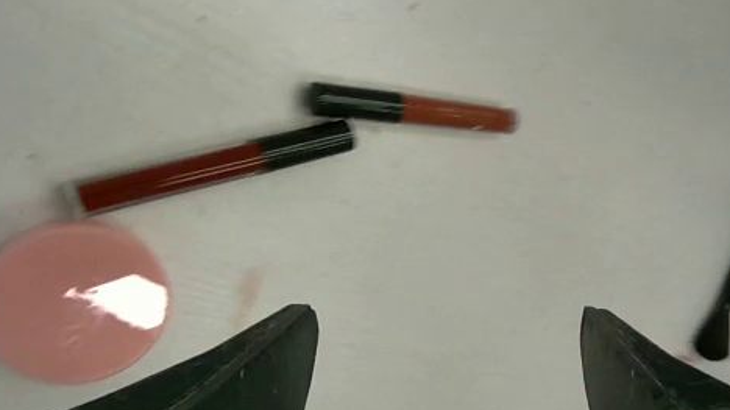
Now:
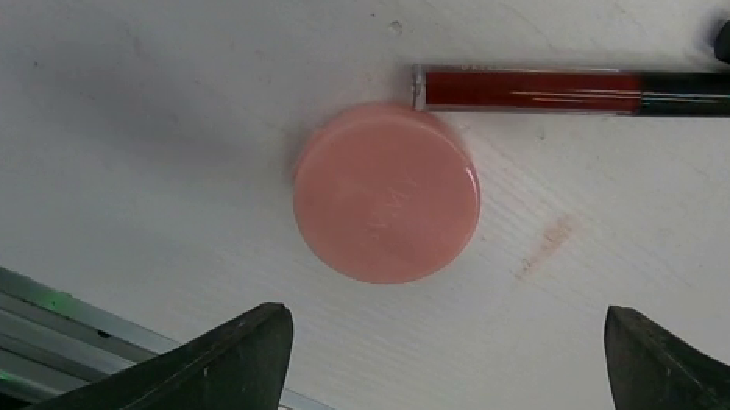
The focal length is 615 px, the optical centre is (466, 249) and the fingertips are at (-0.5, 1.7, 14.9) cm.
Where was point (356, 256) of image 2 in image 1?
[62, 366]
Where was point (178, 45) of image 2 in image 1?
out of view
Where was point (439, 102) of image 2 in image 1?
[96, 207]
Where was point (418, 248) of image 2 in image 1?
[122, 337]
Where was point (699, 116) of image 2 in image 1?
[316, 158]
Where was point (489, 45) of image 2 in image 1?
[125, 152]
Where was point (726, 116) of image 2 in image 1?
[335, 152]
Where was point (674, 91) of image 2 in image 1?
[287, 144]
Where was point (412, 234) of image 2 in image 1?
[113, 327]
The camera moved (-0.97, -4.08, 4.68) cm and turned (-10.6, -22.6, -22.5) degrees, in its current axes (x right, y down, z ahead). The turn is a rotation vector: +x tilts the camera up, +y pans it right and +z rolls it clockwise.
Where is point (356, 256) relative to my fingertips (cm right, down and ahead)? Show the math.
In image 1: (62, 366)
Lens distortion: small
Without the rotation = (62, 366) rotated by (10.6, 22.6, 22.5) degrees = (354, 148)
Shift in y = 148 − 256 = -108 px
Pixels from centre = 148 − 249 = -101 px
Depth = (focal length × move down − pixels from centre × move ahead) ÷ shift = (615 × (-4.08) − (-101) × 4.68) ÷ (-108) = (-2509.2 − (-472.68)) ÷ (-108) = -2036.52 ÷ (-108) = 18.9 cm
Right of the camera = (x − centre x) × depth ÷ focal length = (356 − 466) × 18.9 ÷ 615 = -3.4 cm
Down from the camera = (y − centre y) × depth ÷ focal length = (256 − 249) × 18.9 ÷ 615 = 0.2 cm
Offset = (right, down, depth) − fingertips = (-3.4, 0.2, 18.9) − (-0.5, 1.7, 14.9) = (-2.9, -1.5, 4.0) cm
Would the fingertips close on that exact spot? no
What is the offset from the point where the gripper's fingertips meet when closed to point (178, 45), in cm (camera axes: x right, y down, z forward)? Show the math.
In image 1: out of view, so can't triangulate
Estimated depth ≈ 16.4 cm
Right of the camera = (x − centre x) × depth ÷ focal length = (178 − 466) × 16.4 ÷ 615 = -7.7 cm
Down from the camera = (y − centre y) × depth ÷ focal length = (45 − 249) × 16.4 ÷ 615 = -5.4 cm
Offset = (right, down, depth) − fingertips = (-7.7, -5.4, 16.4) − (-0.5, 1.7, 14.9) = (-7.2, -7.1, 1.5) cm
Would the fingertips close on that exact spot? no
